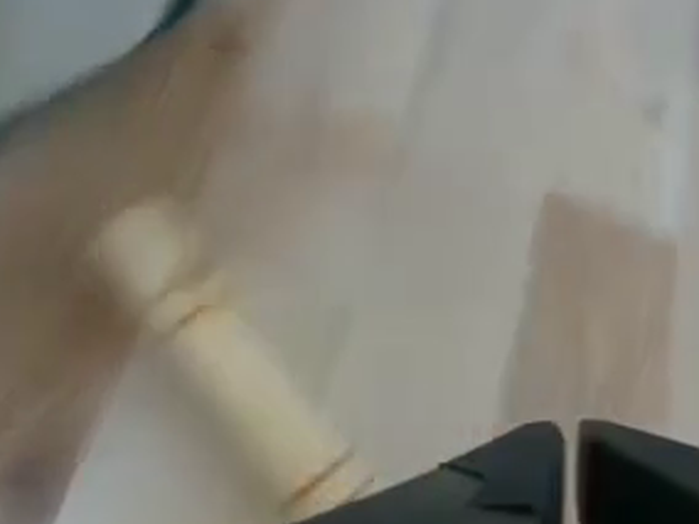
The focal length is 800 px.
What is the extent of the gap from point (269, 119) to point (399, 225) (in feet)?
0.15

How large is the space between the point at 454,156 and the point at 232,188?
0.211 feet

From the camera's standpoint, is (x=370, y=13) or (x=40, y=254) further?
(x=370, y=13)

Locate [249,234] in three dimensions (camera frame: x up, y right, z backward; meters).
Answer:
(0.006, -0.024, -0.209)

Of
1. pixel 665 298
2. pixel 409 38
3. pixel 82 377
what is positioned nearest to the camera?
pixel 82 377

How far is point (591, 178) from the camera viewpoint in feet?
0.80

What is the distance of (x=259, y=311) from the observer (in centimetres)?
19.9

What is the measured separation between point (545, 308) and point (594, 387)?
1.01 inches

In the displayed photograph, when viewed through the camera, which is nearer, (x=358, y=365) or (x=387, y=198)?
(x=358, y=365)

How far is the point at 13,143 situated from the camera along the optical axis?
0.21 m

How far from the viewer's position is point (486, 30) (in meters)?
0.26

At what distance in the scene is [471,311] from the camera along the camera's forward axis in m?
0.21

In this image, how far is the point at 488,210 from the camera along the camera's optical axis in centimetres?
22.8

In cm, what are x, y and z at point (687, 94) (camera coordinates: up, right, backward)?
(6.0, 12.0, -27.0)

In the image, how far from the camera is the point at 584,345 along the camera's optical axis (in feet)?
0.70

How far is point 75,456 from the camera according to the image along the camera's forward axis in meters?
0.18

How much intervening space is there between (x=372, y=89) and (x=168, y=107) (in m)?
0.06

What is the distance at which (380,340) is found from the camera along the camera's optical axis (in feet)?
0.66

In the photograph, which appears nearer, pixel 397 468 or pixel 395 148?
pixel 397 468

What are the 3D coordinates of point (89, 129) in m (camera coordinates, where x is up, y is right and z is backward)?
(0.032, -0.062, -0.214)

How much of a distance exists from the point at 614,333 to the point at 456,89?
0.291ft

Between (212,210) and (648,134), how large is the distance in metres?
0.14

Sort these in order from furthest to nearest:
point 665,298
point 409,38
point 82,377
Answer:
point 409,38 → point 665,298 → point 82,377
